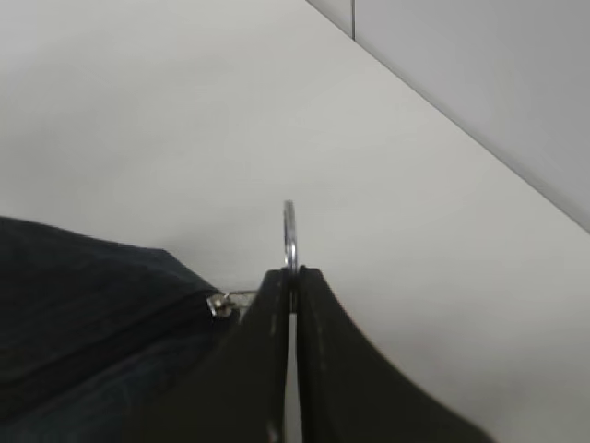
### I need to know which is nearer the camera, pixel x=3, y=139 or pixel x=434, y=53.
pixel x=434, y=53

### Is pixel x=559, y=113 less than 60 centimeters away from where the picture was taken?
Yes.

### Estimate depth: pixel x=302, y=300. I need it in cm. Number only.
9.8

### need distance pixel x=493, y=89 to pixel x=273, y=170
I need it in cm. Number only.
16.1

